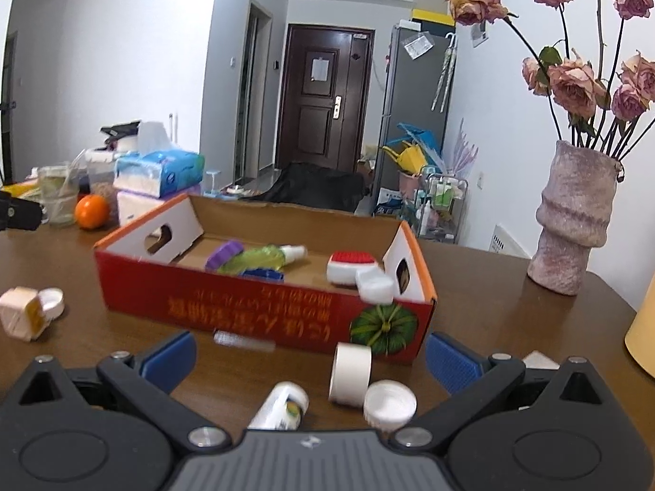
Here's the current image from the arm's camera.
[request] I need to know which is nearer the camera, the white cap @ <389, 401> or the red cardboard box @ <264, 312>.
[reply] The white cap
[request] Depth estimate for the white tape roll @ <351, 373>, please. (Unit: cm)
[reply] 24.5 cm
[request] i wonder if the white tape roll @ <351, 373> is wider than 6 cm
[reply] No
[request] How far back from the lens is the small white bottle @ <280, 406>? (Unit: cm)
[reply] 22.0 cm
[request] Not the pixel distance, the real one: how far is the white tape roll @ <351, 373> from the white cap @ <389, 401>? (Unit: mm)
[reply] 40 mm
